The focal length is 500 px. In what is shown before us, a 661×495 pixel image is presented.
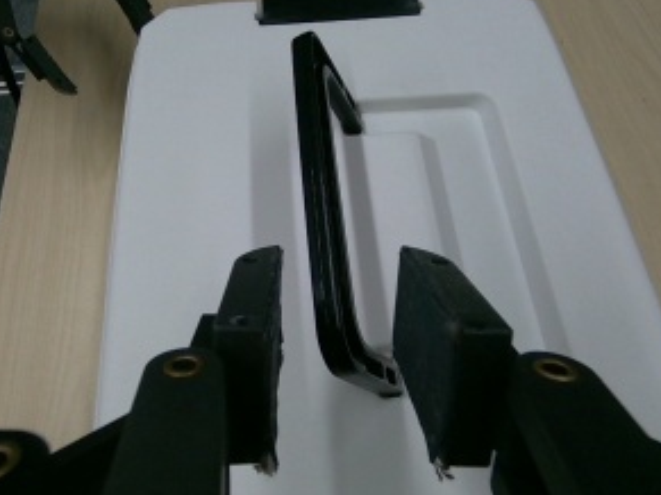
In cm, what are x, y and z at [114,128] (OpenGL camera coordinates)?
(-16.2, 9.0, -35.8)

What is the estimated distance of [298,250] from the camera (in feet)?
0.546

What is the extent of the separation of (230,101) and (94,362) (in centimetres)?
18.7

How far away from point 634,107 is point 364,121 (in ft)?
0.965

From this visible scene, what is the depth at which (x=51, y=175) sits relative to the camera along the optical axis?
339 millimetres

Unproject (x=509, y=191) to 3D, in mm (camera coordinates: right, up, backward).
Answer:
(64, 20, -184)

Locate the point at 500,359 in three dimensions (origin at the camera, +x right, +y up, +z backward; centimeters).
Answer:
(2.5, -1.6, -7.4)

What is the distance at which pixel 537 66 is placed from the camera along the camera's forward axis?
0.689ft

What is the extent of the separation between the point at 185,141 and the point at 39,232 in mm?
199

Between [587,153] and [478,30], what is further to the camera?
[478,30]

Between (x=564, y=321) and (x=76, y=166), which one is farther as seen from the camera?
(x=76, y=166)

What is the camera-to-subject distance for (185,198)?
6.79 inches

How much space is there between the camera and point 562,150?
190 mm

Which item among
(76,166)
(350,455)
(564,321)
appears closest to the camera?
(350,455)

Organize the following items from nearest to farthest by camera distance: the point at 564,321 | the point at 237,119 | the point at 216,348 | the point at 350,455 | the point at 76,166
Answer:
1. the point at 216,348
2. the point at 350,455
3. the point at 564,321
4. the point at 237,119
5. the point at 76,166

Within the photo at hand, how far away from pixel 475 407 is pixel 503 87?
16.2 cm

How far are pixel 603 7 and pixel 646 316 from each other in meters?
0.381

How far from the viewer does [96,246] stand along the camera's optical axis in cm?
31.7

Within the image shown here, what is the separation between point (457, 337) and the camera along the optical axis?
0.240ft

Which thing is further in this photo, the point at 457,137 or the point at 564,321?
the point at 457,137

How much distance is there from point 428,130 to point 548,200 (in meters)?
0.052

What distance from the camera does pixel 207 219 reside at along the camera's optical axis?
169 millimetres

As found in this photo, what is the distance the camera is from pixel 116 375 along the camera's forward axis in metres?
0.139
